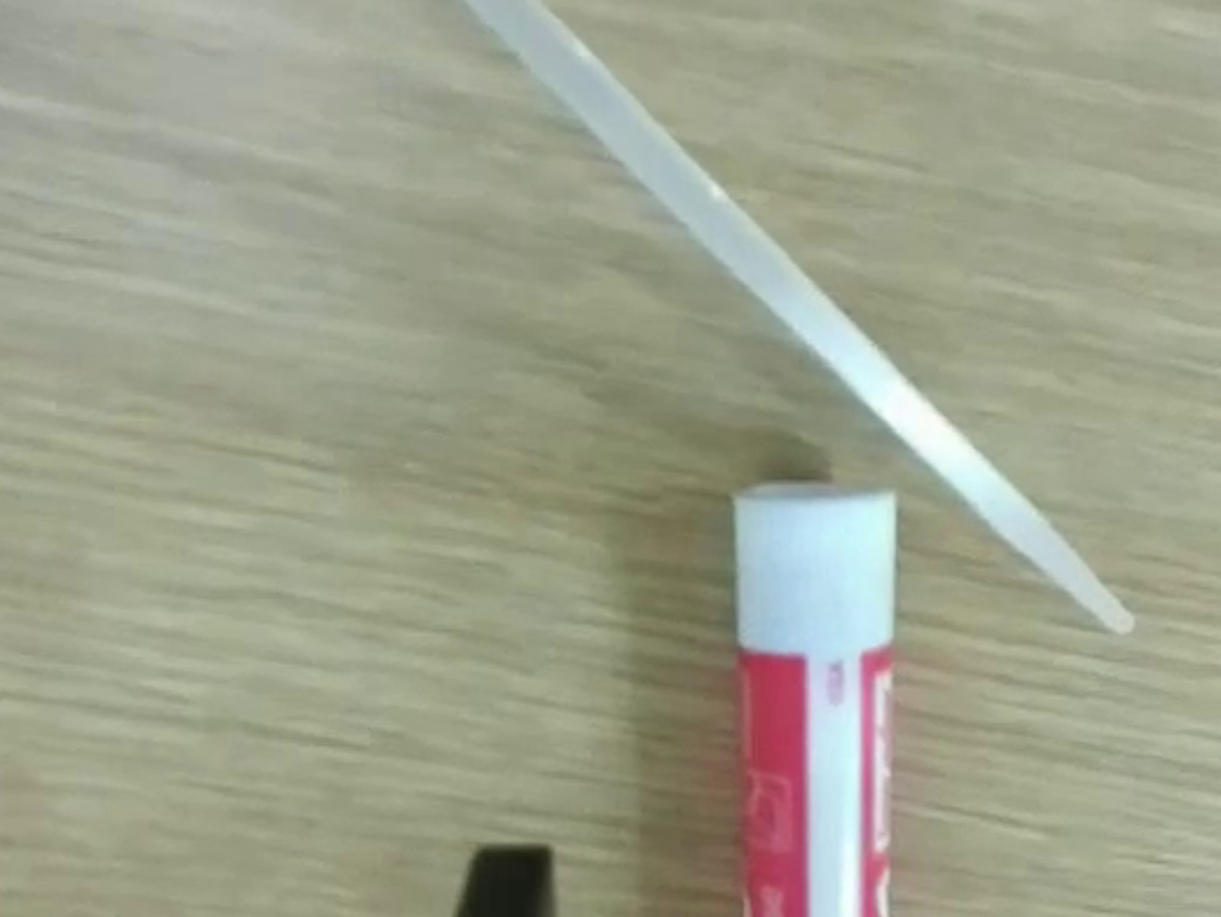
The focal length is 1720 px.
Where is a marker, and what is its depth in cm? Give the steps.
Location: (817, 532)
Endpoints: (744, 876), (887, 876)
Size in pixels = 887 - 744 = 143 px
Physical size ~ 1.7 cm
Depth = focal length * physical size / size in pixels = 1720 * 1.7 / 143 = 20.4 cm
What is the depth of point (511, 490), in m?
0.201
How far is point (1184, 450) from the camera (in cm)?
21.0
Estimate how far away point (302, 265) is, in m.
0.193
